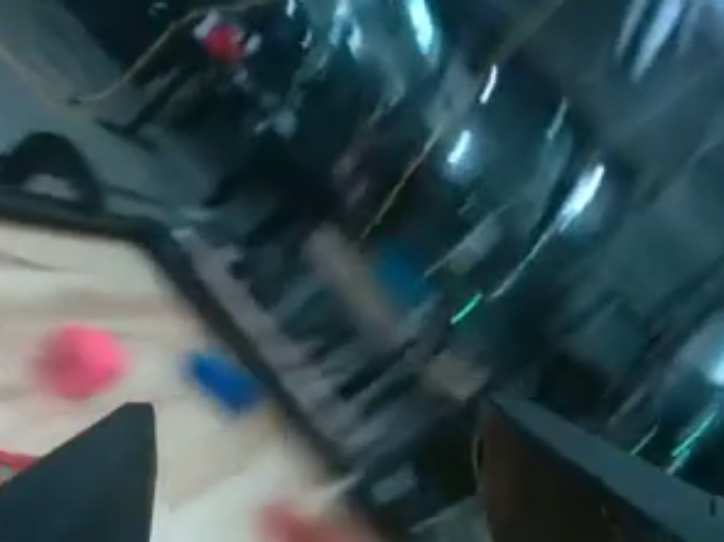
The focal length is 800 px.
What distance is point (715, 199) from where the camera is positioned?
2.59 metres

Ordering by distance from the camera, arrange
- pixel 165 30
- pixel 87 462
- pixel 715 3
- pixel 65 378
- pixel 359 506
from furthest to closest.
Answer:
pixel 165 30
pixel 715 3
pixel 359 506
pixel 65 378
pixel 87 462

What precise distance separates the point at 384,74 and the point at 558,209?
71.4cm

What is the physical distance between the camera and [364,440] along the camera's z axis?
31.31 inches

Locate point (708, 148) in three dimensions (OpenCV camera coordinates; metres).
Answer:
(1.036, -0.370, 2.579)

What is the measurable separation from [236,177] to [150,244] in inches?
77.30

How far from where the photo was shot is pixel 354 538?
2.216ft

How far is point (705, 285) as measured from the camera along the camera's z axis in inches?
102.43

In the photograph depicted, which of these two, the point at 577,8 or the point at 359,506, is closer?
the point at 359,506

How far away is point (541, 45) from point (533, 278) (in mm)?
738

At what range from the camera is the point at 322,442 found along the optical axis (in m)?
0.75

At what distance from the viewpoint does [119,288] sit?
0.65 m

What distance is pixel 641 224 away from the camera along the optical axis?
8.570 feet

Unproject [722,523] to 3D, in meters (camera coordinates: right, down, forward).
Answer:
(0.031, 0.022, 0.072)

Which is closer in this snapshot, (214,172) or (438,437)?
(438,437)

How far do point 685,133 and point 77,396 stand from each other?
2.46 m

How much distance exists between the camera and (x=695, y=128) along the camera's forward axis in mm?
2578

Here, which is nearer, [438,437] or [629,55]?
[438,437]

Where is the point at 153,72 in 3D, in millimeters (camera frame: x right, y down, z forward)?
(-739, -700, 2748)

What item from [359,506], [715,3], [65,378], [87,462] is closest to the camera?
[87,462]

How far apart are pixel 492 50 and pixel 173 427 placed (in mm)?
2325

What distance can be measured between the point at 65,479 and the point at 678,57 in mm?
2757

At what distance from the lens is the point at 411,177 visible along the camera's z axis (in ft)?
8.73
